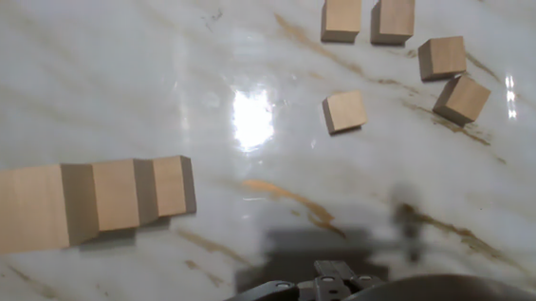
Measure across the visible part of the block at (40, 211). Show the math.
True size ≈ 4.8 cm
Edges: (36, 167), (44, 249)
Size in the image = √((44 - 36)² + (249 - 167)²) = 82 px
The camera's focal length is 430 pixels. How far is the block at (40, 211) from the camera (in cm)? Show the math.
Distance = focal length × true size / size in the image = 430 × 4.8 / 82 = 25.2 cm
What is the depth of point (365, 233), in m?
0.400
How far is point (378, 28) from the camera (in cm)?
37.8
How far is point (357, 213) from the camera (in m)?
0.400
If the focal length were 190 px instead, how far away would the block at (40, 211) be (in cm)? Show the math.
Distance = focal length × true size / size in the image = 190 × 4.8 / 82 = 11.1 cm
